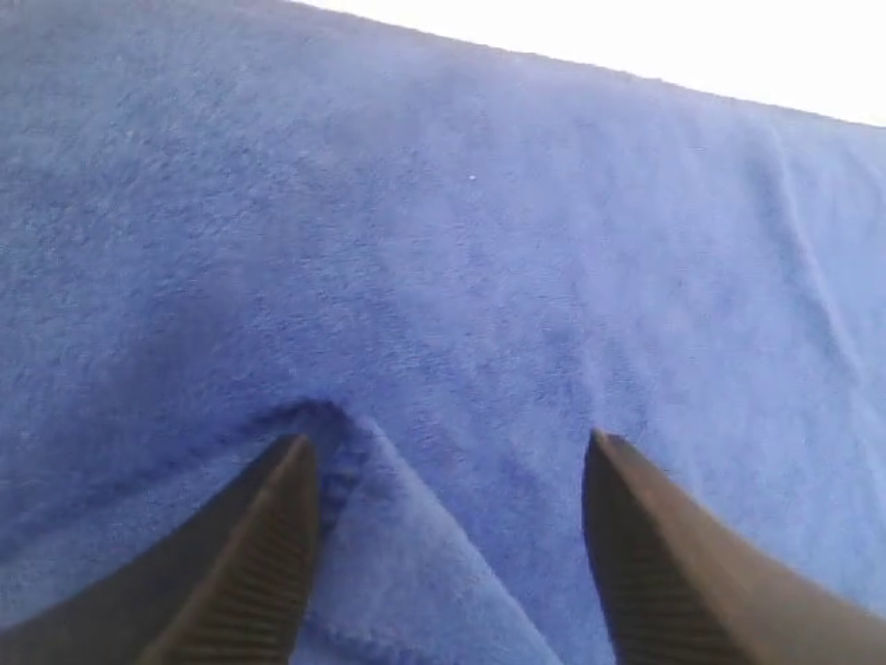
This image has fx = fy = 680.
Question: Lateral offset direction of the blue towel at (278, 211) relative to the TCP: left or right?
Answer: Left

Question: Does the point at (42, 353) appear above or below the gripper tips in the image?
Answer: Above

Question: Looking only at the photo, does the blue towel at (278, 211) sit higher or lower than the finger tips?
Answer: Higher

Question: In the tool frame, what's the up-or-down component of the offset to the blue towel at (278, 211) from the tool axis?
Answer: Up 3.6 cm

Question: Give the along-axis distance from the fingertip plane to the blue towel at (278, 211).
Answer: 5.6 cm

